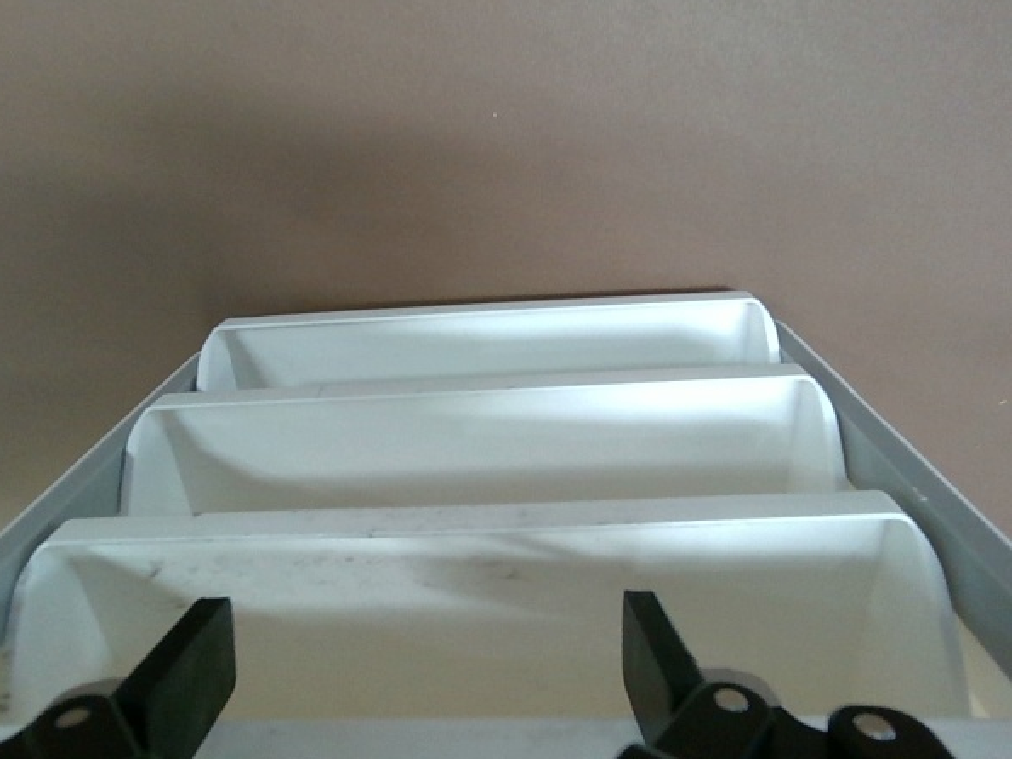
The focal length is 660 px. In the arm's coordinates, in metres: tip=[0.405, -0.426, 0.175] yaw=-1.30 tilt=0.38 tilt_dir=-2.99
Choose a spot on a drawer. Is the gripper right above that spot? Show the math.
Drawer: pixel (468, 596)
Where the gripper would land: (431, 607)
Gap right in the image ~ 0.008 m
Gap up in the image ~ -0.018 m
Image right, in the arm's axes = (cos(yaw), sin(yaw)) = (cos(-1.30), sin(-1.30)) = (0.267, -0.964)
Image up, in the arm's axes = (-sin(yaw), cos(yaw)) = (0.964, 0.267)
Move = gap right * image right + gap up * image up = 0.008 * (0.267, -0.964) + (-0.018) * (0.964, 0.267) = (-0.015, -0.013) m
New position = tip + move = (0.405, -0.426) + (-0.015, -0.013) = (0.390, -0.439) m
Distance to move = sqrt((-0.015)**2 + (-0.013)**2) = 0.01985 m
Lined up (within 0.02 m)? 0.01985 < 0.02, so yes
